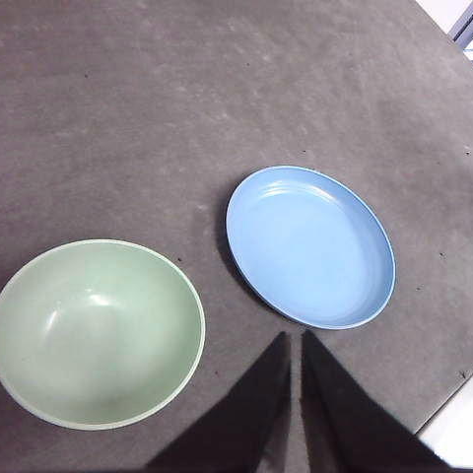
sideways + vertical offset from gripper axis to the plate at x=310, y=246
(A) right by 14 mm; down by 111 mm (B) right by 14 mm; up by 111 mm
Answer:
A
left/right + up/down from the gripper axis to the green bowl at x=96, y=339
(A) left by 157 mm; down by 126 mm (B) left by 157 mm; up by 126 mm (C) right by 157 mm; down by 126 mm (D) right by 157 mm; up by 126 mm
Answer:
A
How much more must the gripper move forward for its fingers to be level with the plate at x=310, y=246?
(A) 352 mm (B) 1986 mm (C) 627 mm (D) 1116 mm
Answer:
A
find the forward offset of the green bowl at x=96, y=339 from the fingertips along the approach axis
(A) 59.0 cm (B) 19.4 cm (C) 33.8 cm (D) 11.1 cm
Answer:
B
